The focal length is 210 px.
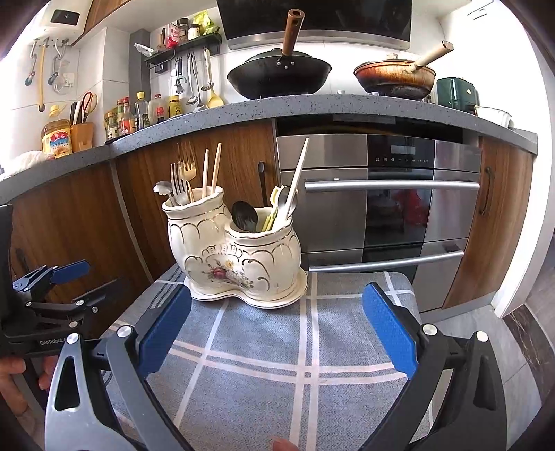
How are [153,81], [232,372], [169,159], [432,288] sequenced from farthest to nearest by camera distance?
[153,81] > [432,288] > [169,159] > [232,372]

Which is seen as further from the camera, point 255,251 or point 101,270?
point 101,270

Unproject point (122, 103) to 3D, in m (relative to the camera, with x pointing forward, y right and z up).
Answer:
(0.660, -0.692, 0.562)

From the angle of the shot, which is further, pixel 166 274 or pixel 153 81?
pixel 153 81

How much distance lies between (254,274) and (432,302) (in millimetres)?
737

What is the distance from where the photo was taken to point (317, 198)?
1.567 ft

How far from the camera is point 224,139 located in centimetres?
43.6

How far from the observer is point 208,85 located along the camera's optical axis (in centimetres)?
78.6

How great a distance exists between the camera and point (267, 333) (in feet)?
0.778

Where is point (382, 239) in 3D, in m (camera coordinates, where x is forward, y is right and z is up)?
(0.509, 0.282, -0.031)

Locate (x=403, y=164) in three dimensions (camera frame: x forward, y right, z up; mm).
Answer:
(421, 304, 148)

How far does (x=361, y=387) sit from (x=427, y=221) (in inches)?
19.28

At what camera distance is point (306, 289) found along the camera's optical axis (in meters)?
0.301

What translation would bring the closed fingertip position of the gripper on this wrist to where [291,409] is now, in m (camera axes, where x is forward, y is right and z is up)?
(0.015, 0.014, -0.132)

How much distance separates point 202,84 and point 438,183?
1.038 m

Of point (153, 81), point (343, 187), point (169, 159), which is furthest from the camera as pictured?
point (153, 81)

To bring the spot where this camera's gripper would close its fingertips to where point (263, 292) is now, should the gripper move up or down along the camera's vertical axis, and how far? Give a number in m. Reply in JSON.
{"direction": "down", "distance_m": 0.041}

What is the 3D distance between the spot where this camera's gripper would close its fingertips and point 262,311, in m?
0.157

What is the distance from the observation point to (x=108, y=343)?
5.4cm

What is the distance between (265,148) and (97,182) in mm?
464

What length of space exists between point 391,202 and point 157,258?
689 mm

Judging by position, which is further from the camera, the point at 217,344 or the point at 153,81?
the point at 153,81

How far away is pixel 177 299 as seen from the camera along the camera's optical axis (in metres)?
0.093

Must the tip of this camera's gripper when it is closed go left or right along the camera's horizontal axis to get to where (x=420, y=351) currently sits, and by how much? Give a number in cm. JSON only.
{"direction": "right", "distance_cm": 5.4}

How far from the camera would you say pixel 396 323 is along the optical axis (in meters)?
0.072

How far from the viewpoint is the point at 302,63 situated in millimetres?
473

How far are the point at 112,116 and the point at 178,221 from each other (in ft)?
3.000
